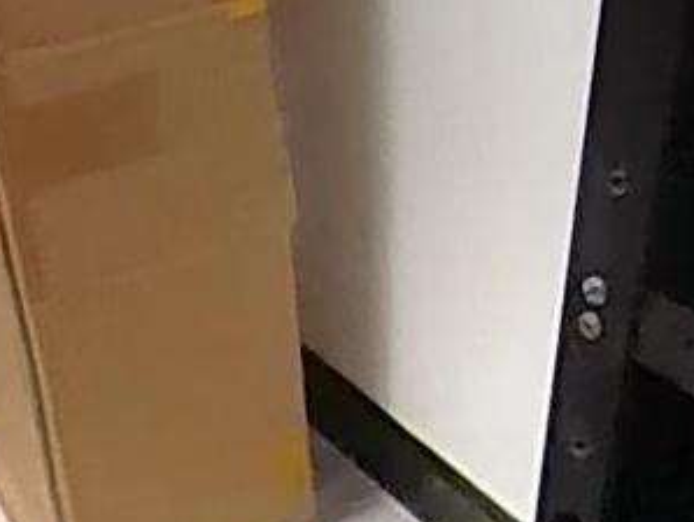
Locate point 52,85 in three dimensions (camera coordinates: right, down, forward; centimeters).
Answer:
(-17.7, -10.5, 78.3)

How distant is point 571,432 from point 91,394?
63.1 cm

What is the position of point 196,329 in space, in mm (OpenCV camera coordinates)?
(-106, 48, 919)

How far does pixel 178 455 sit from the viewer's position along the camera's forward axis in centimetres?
95.1

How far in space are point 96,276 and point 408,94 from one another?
0.332 metres

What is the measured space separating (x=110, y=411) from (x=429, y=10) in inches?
15.99

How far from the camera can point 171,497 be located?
95.7 cm

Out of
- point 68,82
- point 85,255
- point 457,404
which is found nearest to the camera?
point 68,82

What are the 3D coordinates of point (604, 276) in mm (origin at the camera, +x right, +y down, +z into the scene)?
(61, 4, 314)

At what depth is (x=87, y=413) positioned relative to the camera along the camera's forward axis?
92.5 centimetres

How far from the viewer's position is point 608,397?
1.073 ft

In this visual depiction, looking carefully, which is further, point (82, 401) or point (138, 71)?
point (82, 401)

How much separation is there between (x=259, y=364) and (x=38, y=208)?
20.3 centimetres

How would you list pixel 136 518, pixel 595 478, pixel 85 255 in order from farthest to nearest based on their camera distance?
pixel 136 518
pixel 85 255
pixel 595 478

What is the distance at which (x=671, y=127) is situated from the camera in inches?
11.26

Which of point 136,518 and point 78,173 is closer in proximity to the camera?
point 78,173

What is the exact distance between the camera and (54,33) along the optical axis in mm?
756

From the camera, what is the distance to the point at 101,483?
3.098ft

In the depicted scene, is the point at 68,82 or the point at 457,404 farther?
the point at 457,404

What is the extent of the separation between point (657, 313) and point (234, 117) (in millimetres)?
562

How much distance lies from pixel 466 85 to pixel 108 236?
0.371 meters

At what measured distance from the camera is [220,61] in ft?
2.719

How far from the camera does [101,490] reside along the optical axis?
945 mm
